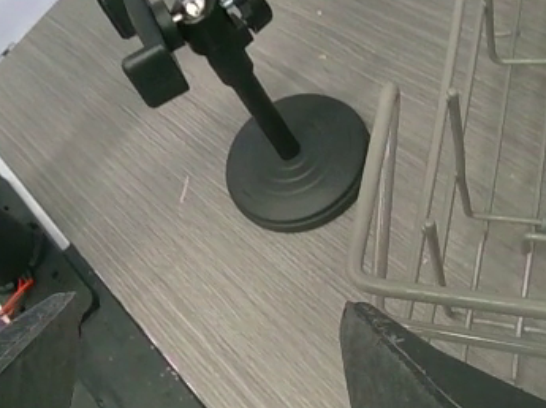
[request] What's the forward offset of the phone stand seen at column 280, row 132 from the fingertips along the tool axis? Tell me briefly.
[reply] Roughly 24.9 cm ahead of the tips.
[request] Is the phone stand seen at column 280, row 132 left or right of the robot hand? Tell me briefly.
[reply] Going by the photo, right.
